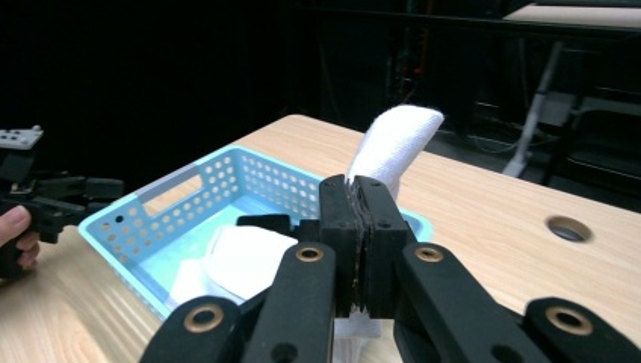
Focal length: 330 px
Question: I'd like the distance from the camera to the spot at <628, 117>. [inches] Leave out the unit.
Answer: 43

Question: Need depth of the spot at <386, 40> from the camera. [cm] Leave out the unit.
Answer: 145

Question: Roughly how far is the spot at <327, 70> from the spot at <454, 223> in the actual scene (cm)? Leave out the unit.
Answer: 133

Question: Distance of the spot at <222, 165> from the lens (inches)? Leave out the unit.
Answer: 18

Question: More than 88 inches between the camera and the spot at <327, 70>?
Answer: No

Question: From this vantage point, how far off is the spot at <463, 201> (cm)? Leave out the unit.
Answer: 46

